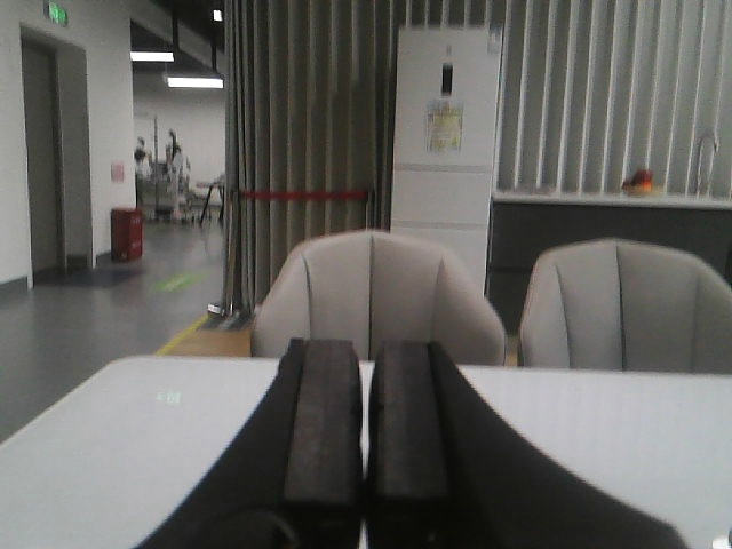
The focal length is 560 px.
From the camera's viewpoint, is the spot at pixel column 550, row 345 closer in than the spot at pixel column 427, row 364? Reply YES or NO.
NO
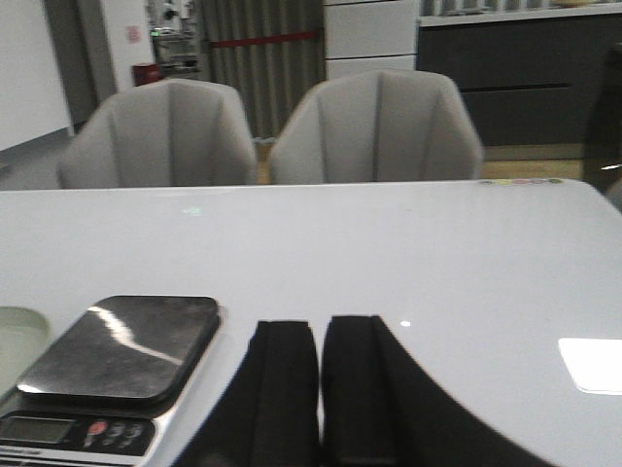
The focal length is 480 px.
From the camera's viewpoint, is the spot at pixel column 520, row 239 closer in than the spot at pixel column 144, row 323? Reply YES or NO.
NO
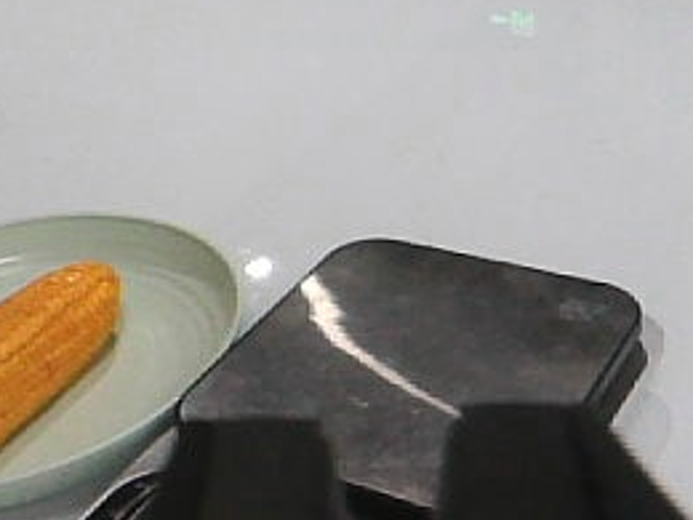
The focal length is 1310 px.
From the camera's viewpoint, is the spot at pixel column 619, row 457 closer in than the spot at pixel column 105, row 276? Reply YES or NO.
YES
